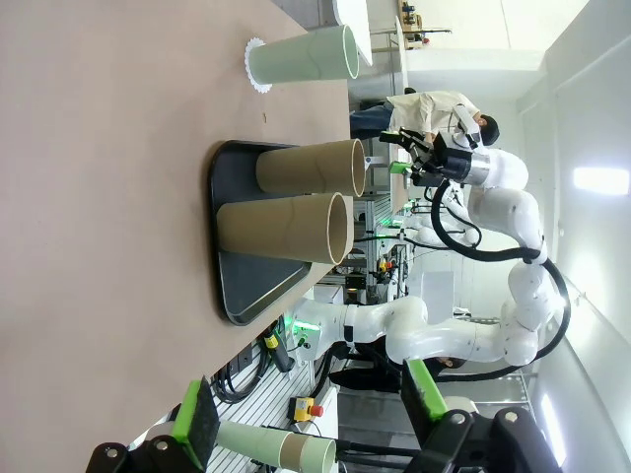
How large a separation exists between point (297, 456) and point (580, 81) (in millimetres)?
4407

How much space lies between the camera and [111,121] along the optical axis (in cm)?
27.9

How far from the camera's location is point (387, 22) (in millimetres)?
3675

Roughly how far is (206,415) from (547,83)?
518.5 centimetres

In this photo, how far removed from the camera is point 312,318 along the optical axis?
0.959 m

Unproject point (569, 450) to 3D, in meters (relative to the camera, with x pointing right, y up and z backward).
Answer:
(2.881, -2.292, -2.713)

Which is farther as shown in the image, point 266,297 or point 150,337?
point 266,297

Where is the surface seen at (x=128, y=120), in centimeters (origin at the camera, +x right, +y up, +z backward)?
(-17.2, 11.8, -29.8)

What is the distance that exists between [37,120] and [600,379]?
411.3 centimetres

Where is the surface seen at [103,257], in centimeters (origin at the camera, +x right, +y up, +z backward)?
(-18.2, -1.2, -28.0)

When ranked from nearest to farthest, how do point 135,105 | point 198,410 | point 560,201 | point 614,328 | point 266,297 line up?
point 198,410 < point 135,105 < point 266,297 < point 614,328 < point 560,201

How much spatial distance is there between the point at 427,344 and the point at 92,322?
0.801 meters

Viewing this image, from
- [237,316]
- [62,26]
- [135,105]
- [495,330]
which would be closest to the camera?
[62,26]

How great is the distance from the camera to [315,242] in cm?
38.6

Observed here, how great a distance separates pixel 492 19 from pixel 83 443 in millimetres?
5200

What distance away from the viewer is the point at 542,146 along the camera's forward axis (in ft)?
12.874

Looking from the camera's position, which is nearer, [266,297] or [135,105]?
[135,105]

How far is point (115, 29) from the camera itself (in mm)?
261

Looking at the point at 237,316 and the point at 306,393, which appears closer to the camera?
the point at 237,316

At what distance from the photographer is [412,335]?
34.16 inches

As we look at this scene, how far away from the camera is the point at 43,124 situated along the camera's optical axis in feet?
0.691

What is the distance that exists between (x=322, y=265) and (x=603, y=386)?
3505 mm

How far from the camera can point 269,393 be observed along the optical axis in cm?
91.7
